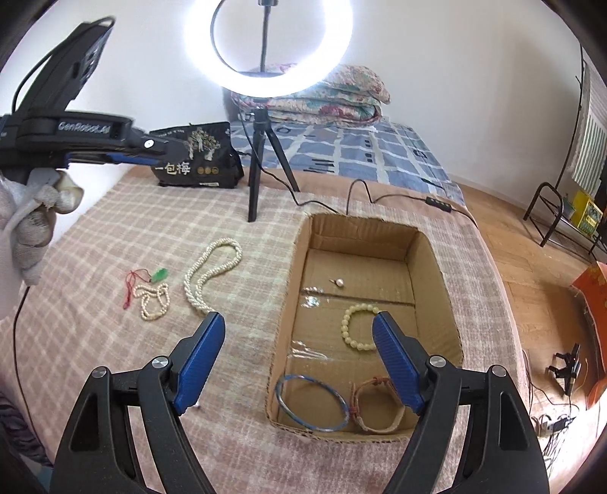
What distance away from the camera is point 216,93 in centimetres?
85.7

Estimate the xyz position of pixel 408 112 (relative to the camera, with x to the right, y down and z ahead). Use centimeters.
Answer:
(70.7, -90.6, 119.1)

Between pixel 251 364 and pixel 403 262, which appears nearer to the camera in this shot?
pixel 251 364

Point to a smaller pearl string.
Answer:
(154, 300)

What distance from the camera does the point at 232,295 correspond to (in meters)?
0.285

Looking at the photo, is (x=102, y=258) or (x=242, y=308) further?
(x=102, y=258)

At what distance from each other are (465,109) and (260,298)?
1.682 meters

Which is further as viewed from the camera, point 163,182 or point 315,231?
point 163,182

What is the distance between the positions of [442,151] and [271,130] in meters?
1.471

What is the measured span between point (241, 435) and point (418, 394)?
0.188m

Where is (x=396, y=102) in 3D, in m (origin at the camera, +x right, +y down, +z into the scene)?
(0.625, -0.954, 1.171)

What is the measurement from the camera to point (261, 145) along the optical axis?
1.203ft

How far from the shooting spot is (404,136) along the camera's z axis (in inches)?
39.34

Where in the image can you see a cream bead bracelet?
(355, 331)

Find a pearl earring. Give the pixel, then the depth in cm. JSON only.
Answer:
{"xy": [338, 282], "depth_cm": 29.0}

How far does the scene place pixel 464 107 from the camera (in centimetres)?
101.1

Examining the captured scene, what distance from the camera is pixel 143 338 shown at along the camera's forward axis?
228 millimetres

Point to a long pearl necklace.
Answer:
(213, 272)

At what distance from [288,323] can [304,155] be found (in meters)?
0.578

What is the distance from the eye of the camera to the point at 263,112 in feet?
1.107

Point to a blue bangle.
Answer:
[311,403]

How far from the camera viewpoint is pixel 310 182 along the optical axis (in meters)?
0.502

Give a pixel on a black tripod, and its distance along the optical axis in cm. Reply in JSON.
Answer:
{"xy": [255, 161], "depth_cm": 37.4}
